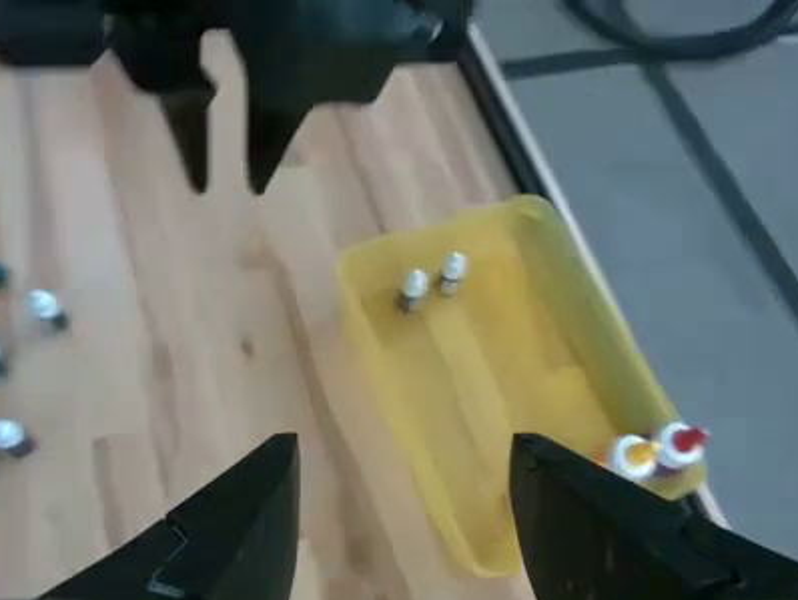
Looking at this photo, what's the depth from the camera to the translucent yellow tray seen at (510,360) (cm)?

54.1

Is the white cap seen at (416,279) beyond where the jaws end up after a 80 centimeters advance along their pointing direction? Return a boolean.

False

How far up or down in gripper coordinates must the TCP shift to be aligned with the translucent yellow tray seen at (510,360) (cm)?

13.8 down

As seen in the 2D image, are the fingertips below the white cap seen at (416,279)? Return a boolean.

True

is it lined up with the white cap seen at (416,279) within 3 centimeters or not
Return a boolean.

False

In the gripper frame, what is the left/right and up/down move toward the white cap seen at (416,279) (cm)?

3.4 to the right, 6.9 down

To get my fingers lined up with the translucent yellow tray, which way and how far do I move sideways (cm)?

11.5 to the right

